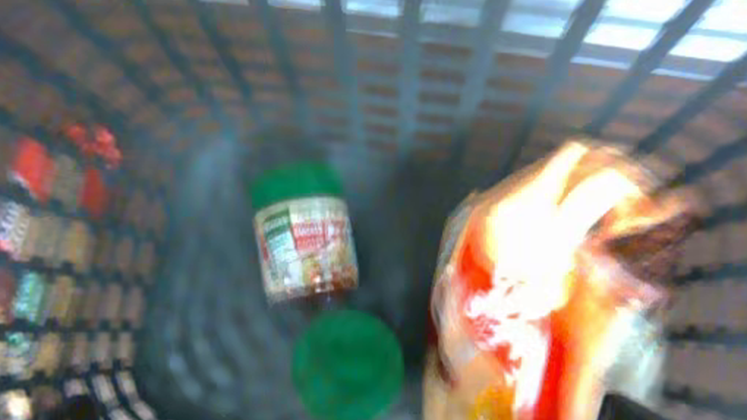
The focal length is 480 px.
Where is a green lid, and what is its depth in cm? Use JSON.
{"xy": [346, 356], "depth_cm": 28.2}
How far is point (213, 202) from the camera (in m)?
0.391
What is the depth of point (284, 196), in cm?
32.1
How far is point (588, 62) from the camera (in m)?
0.219
